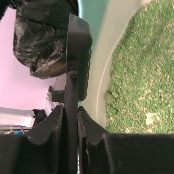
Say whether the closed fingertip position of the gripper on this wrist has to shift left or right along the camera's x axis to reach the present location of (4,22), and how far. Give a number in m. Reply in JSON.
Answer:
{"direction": "left", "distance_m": 0.385}

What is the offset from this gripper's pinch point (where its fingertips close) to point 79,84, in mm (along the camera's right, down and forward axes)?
(8, -22, 26)

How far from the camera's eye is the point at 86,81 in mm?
180

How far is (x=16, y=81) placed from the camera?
34.47 inches

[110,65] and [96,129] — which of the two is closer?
[96,129]

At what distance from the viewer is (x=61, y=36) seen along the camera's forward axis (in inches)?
13.41

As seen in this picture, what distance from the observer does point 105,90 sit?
430mm

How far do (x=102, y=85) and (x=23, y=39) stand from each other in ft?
0.742

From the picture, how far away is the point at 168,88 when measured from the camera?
303 millimetres

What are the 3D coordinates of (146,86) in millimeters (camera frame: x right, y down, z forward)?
(124, 0, 342)

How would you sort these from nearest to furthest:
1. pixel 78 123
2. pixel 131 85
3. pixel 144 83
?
pixel 78 123 < pixel 144 83 < pixel 131 85

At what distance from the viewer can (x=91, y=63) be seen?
0.396 meters

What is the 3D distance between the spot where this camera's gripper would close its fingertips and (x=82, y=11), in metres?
0.235

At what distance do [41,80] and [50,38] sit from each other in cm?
64.3

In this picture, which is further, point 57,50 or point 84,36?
point 57,50

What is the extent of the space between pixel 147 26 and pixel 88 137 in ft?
1.147

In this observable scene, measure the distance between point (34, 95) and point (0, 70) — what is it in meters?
0.250

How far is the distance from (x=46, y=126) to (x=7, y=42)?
823 millimetres

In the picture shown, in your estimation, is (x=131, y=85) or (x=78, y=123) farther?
(x=131, y=85)

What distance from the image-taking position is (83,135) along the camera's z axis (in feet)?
0.254

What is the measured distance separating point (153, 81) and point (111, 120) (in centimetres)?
16.0

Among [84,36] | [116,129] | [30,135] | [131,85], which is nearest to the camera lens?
[30,135]

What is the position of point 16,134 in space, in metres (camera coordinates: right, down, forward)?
(-0.018, 0.012, 0.037)

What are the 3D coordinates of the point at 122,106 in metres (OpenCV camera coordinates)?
(0.087, 0.048, 0.397)

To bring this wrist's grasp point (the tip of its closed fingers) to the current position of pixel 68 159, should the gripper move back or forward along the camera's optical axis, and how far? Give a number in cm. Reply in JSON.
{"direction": "back", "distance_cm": 5.6}

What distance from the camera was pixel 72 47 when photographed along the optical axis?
0.157 metres

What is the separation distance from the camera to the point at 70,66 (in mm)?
164
